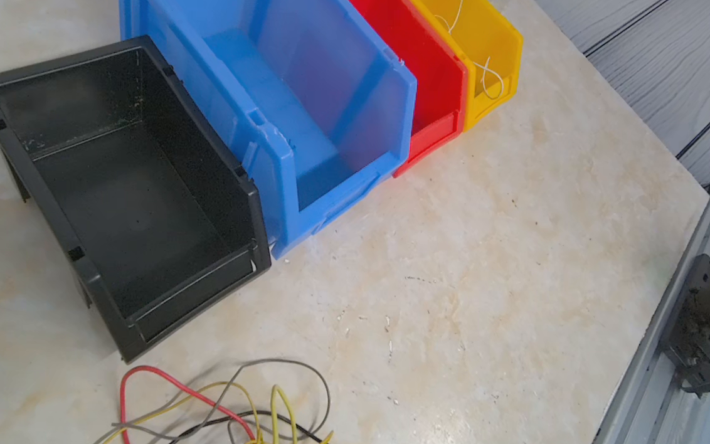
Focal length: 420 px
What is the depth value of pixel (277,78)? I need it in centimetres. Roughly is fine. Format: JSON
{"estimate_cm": 42}
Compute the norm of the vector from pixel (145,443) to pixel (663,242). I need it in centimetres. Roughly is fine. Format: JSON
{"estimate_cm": 66}
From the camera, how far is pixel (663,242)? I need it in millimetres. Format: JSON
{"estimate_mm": 616}
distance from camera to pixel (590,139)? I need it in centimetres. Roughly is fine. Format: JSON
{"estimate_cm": 64}
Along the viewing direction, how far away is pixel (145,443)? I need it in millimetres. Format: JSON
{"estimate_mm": 255}
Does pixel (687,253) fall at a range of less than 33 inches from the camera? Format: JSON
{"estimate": true}
